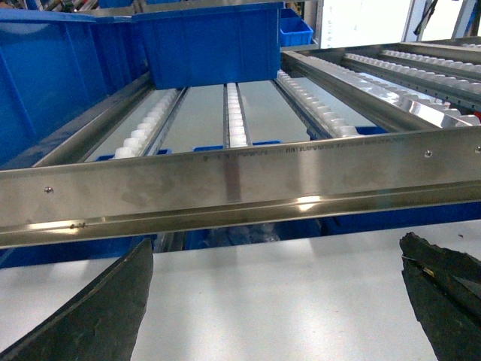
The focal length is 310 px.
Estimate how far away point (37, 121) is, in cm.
43.6
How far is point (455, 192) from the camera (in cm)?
35.1
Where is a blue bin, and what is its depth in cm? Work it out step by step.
Position in the image: (194, 53)
Edges: (145, 51), (278, 40)
Apparent size = √((278 − 145)² + (51 − 40)²) = 133 px
Actual size ≈ 32.0 cm
Distance = focal length × actual size / apparent size = 310 × 32.0 / 133 = 74.6 cm
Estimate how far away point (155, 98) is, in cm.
75.9
